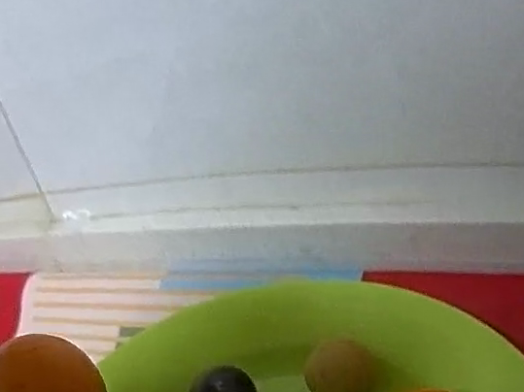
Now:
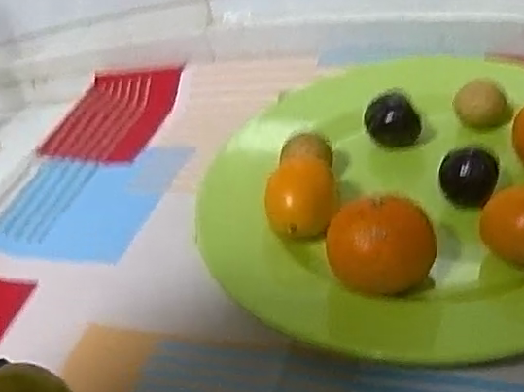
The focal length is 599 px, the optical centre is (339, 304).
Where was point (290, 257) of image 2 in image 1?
out of view
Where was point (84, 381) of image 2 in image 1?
out of view
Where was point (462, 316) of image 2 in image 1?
out of view
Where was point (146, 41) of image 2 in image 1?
out of view
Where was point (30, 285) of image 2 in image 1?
out of view
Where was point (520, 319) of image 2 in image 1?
out of view
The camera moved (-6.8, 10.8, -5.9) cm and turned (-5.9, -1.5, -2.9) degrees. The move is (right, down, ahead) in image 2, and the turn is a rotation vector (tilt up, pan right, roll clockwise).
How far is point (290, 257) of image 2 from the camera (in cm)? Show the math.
In image 1: out of view, so can't triangulate
Depth ≈ 24.8 cm
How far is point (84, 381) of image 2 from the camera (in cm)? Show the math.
In image 1: out of view, so can't triangulate
Depth ≈ 23.4 cm
